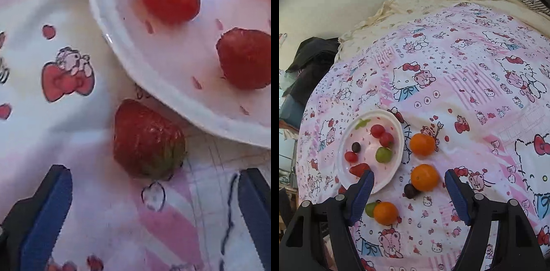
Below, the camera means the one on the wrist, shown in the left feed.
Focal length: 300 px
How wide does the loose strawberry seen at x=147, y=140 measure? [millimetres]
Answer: 33 millimeters
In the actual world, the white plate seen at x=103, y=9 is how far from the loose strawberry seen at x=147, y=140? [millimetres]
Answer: 69 millimeters
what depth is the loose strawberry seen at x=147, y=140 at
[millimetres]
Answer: 122 millimeters
